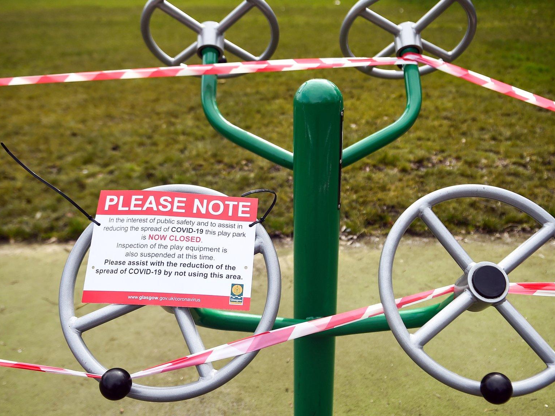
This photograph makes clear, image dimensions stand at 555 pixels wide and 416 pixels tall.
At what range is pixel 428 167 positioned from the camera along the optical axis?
3298 mm

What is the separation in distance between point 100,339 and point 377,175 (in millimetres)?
1919

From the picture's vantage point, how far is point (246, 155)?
3584 millimetres

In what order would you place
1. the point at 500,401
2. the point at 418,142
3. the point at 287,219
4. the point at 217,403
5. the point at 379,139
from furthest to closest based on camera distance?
the point at 418,142 > the point at 287,219 > the point at 217,403 > the point at 379,139 > the point at 500,401

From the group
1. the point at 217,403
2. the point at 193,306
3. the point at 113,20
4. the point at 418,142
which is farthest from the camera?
the point at 113,20

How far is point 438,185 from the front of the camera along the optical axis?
3.10m

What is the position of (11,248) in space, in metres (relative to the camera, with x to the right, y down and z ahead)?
(-1.38, 0.21, 2.75)

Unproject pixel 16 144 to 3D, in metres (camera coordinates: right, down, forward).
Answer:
(-1.93, -0.47, 3.91)

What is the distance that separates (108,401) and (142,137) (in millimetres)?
2531

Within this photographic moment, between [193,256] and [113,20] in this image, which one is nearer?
[193,256]

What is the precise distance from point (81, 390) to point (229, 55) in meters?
4.37

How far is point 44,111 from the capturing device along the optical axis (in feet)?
14.9

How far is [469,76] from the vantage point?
4.66ft

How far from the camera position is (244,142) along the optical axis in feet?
3.86

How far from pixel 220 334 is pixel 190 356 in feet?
3.87

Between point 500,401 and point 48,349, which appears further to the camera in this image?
point 48,349

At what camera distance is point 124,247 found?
0.98 m

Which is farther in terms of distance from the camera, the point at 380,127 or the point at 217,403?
the point at 380,127

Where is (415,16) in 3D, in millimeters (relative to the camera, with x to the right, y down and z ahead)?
(1944, -2691, 7148)

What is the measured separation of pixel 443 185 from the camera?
3.10 meters

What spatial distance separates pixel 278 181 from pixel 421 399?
1.77 m

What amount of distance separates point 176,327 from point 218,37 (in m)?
1.22

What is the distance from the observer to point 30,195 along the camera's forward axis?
3.24 meters
